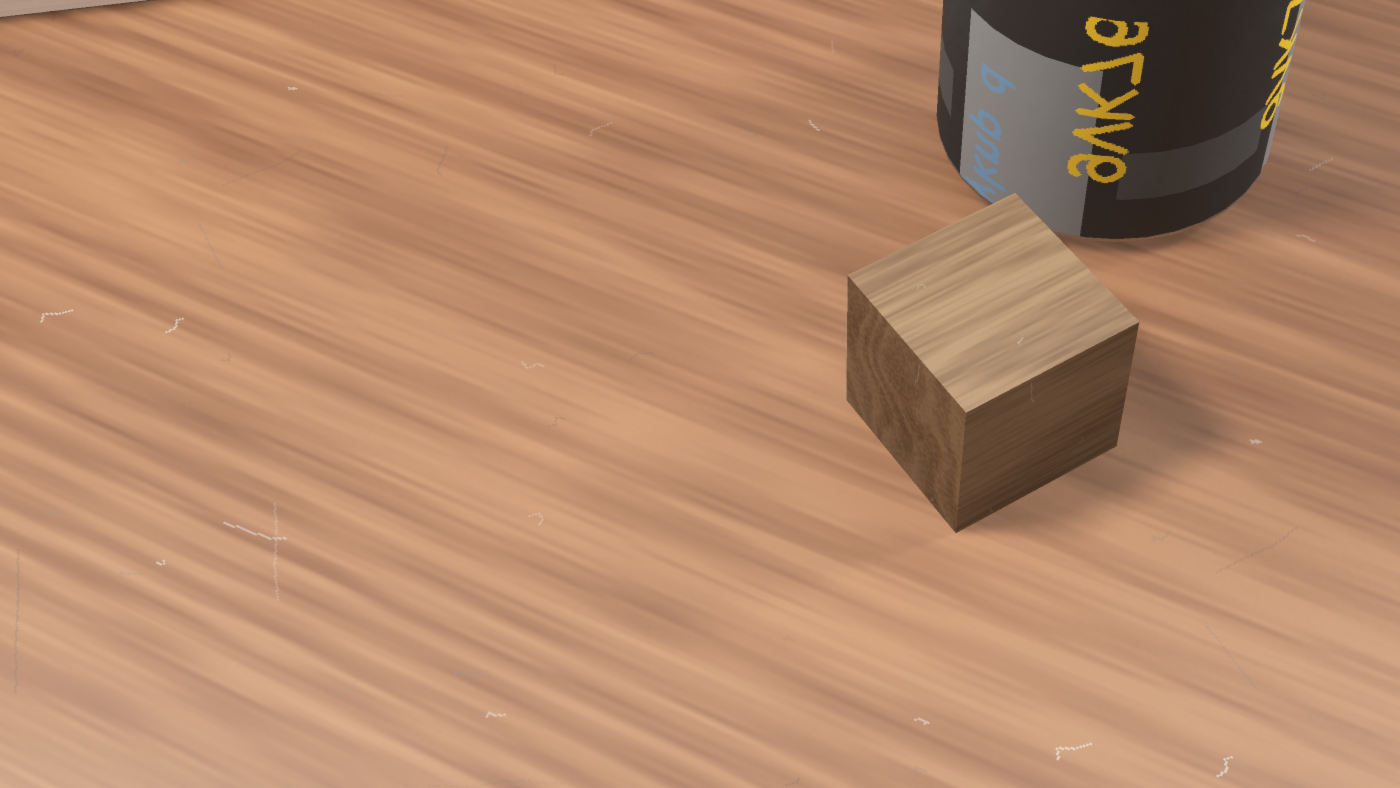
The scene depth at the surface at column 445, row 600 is sixteen inches.
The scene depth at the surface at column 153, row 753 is fifteen inches.
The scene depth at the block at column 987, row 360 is fifteen inches.
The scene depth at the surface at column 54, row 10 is twenty inches.
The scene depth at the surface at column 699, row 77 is nineteen inches.
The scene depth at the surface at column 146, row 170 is nineteen inches.
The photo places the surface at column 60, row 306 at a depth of eighteen inches.
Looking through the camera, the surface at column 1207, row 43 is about sixteen inches away.
